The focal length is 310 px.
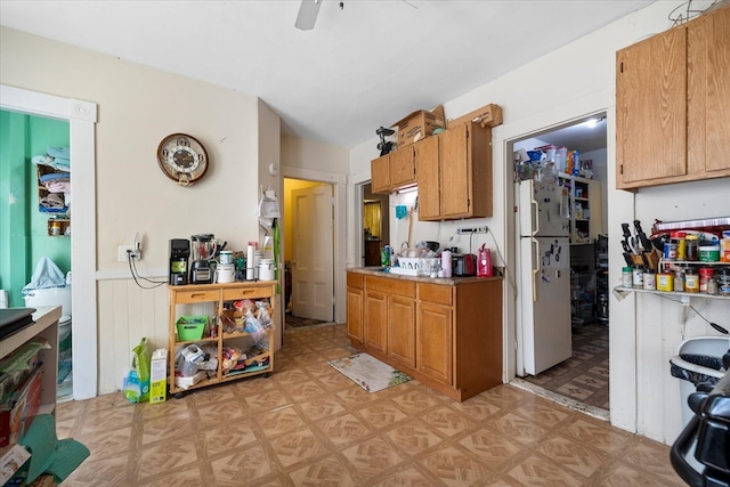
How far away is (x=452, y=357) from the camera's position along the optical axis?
7.77 feet

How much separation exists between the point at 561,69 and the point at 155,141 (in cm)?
336

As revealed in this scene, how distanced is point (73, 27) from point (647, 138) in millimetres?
3765

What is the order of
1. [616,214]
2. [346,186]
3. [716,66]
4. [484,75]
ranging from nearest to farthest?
[716,66], [616,214], [484,75], [346,186]

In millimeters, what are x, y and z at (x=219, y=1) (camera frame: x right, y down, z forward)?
(-902, -1499, 1923)

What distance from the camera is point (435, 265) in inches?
106

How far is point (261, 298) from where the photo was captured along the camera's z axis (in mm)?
2854

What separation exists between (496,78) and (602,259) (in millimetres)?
3455

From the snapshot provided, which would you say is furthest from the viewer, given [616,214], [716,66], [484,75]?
[484,75]

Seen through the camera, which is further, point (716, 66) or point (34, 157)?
point (34, 157)

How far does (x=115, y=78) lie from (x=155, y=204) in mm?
1060

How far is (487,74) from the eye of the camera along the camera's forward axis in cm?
271

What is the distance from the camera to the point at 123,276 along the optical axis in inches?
101

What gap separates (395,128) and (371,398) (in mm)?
2993

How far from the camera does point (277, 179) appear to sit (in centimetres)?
376

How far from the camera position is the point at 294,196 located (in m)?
5.18

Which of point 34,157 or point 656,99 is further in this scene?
point 34,157

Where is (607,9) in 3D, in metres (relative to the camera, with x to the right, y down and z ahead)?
(1.54, -1.48, 1.97)

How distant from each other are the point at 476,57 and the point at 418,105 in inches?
36.8

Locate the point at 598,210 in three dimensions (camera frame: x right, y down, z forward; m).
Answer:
(3.58, -0.51, 4.75)

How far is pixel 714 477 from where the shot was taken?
0.55 m

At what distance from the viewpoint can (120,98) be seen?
2.58m

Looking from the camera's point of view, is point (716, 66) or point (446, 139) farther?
point (446, 139)
